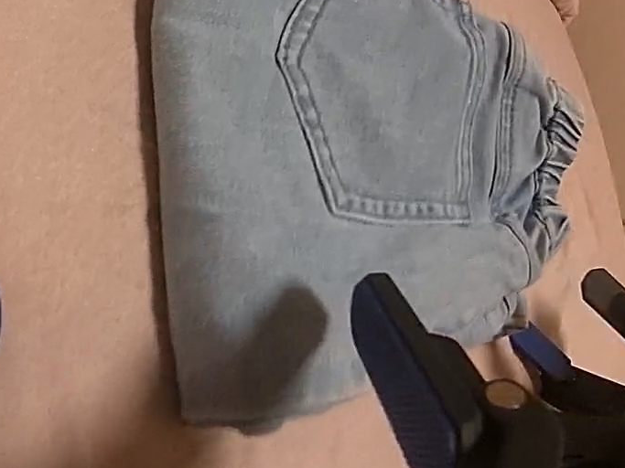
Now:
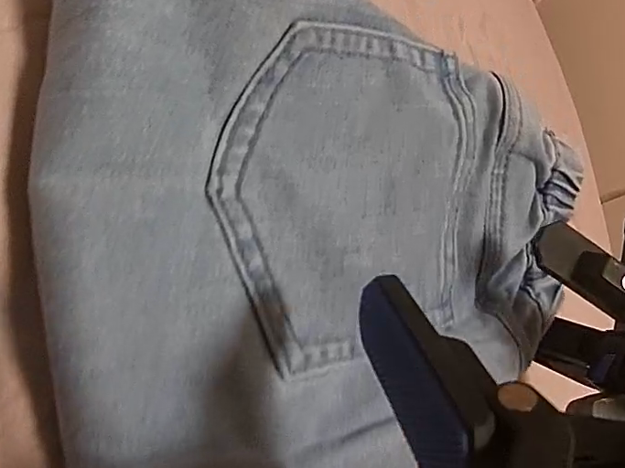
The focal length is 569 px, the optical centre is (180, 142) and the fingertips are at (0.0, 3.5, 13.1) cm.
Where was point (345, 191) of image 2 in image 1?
[379, 81]
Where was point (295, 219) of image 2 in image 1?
[341, 91]
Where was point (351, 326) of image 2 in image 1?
[385, 190]
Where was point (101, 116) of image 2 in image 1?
out of view
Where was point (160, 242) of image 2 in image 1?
[245, 75]
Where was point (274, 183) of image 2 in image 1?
[326, 62]
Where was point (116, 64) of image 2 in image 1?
out of view
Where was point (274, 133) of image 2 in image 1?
[326, 28]
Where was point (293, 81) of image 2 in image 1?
out of view
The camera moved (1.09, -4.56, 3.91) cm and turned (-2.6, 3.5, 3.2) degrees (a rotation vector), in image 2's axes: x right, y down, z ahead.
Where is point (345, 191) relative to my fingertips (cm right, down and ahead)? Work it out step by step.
Same point in image 1: (379, 81)
Lens distortion: small
Without the rotation = (379, 81) rotated by (2.6, -3.5, -3.2) degrees = (338, 46)
Parallax in y = 46 - 191 = -145 px
Pixels from centre = 46 - 142 = -96 px
Depth = (focal length · move down - pixels from centre · move ahead) / parallax = (569 · (-4.56) - (-96) · 3.91) / (-145) = (-2594.64 - (-375.36)) / (-145) = -2219.28 / (-145) = 15.3 cm
Right of the camera ≈ 4.6 cm
Down from the camera ≈ 1.4 cm
From the fingertips = (right, down, depth) - fingertips = (4.6, 1.4, 15.3) - (0.0, 3.5, 13.1) = (4.6, -2.1, 2.2) cm
Would closing now pinch that exact spot? no
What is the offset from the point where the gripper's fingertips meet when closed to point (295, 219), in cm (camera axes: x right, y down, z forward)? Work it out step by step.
Same point in image 1: (341, 91)
Lens distortion: small
Without the rotation = (341, 91) rotated by (2.6, -3.5, -3.2) degrees = (301, 58)
Parallax in y = 58 - 219 = -161 px
Pixels from centre = 58 - 142 = -84 px
Depth = (focal length · move down - pixels from centre · move ahead) / parallax = (569 · (-4.56) - (-84) · 3.91) / (-161) = (-2594.64 - (-328.44)) / (-161) = -2266.2 / (-161) = 14.1 cm
Right of the camera = (x - centre x) · depth / focal length = (295 - 180) · 14.1 / 569 = 2.8 cm
Down from the camera = (y - centre y) · depth / focal length = (219 - 142) · 14.1 / 569 = 1.9 cm
From the fingertips = (right, down, depth) - fingertips = (2.8, 1.9, 14.1) - (0.0, 3.5, 13.1) = (2.8, -1.6, 1.0) cm
Would closing now pinch that exact spot? maybe
